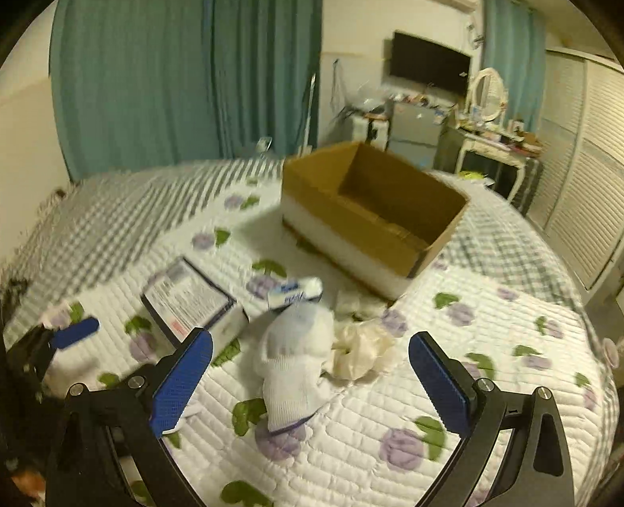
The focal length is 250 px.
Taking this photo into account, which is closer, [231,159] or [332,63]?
[332,63]

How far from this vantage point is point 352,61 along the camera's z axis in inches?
57.49

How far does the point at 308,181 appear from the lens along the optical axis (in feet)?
0.889

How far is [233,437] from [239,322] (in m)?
0.118

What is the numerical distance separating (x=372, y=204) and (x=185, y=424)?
42.2 cm

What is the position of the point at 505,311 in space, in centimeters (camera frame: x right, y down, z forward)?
(28.5, 8.3, 27.0)

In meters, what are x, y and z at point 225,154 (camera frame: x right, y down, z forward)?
(-0.773, -0.887, 1.980)

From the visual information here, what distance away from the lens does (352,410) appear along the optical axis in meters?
0.180

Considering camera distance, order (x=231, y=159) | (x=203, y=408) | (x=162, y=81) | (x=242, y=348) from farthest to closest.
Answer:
(x=231, y=159)
(x=162, y=81)
(x=242, y=348)
(x=203, y=408)

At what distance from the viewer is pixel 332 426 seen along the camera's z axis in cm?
16.6

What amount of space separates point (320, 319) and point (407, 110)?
5.591 feet

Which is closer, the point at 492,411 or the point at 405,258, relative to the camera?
the point at 492,411

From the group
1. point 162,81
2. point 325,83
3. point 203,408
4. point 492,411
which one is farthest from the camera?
point 325,83

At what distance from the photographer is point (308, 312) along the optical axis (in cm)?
19.5

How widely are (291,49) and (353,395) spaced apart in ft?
7.165

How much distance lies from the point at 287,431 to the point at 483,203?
0.598 metres

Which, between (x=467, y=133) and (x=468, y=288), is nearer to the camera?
(x=468, y=288)

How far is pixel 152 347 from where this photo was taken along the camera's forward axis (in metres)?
0.230

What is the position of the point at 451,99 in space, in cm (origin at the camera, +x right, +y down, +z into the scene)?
(116.9, -131.1, 151.9)

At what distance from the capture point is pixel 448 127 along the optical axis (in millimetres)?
1567

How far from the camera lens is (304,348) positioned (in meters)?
0.179

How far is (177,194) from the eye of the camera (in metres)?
0.435

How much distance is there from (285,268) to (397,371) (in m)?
0.187
